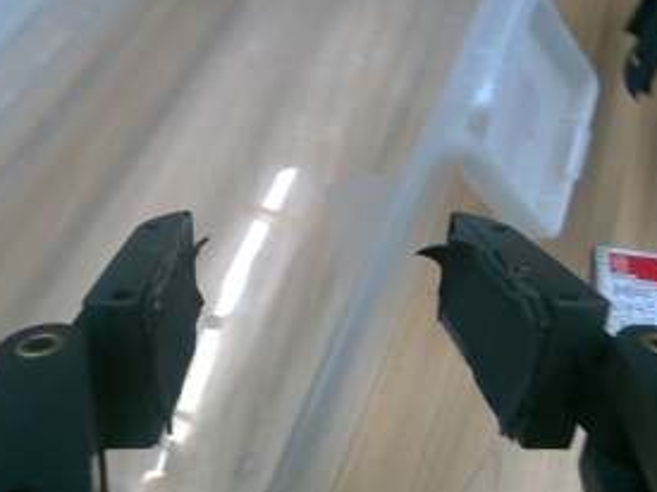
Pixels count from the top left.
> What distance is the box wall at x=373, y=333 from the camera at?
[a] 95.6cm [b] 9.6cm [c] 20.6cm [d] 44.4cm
[c]
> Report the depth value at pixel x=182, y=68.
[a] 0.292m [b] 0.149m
[a]
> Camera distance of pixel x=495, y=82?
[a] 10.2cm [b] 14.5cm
[b]
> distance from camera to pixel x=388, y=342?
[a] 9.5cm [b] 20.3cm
[b]
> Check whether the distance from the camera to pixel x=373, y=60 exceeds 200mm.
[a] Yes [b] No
[a]
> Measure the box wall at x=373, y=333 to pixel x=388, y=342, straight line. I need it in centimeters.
0.7cm
